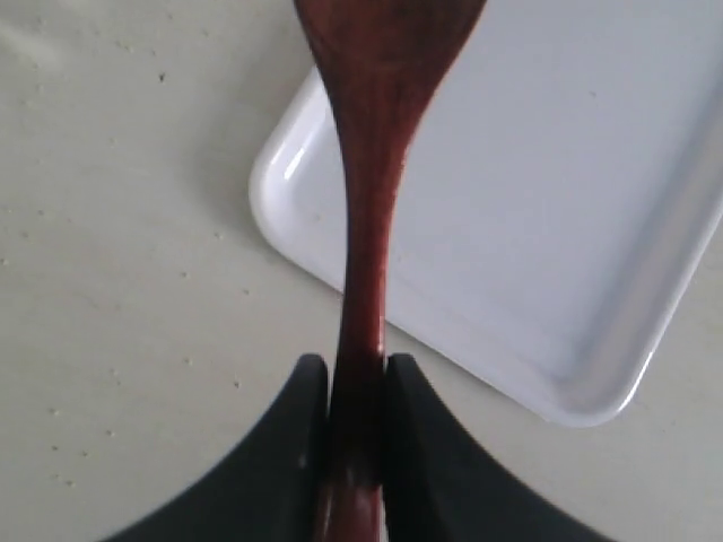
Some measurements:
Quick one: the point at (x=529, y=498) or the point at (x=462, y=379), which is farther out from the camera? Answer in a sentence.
Out of the point at (x=462, y=379) and the point at (x=529, y=498), the one further from the camera is the point at (x=462, y=379).
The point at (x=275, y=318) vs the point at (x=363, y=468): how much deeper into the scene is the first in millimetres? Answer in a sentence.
The distance from the camera to the point at (x=275, y=318) exceeds that to the point at (x=363, y=468) by 148 millimetres.
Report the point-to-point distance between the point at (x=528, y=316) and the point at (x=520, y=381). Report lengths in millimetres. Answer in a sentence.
In the real scene, the point at (x=528, y=316) and the point at (x=520, y=381) are separated by 30 millimetres, point to point.
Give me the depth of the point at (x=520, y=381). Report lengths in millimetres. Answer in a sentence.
The point at (x=520, y=381) has a depth from the camera of 257 millimetres.
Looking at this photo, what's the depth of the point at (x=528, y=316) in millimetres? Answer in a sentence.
The estimated depth of the point at (x=528, y=316) from the camera is 263 millimetres.
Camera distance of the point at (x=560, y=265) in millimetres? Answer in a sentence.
From the viewpoint of this photo, the point at (x=560, y=265) is 268 millimetres away.
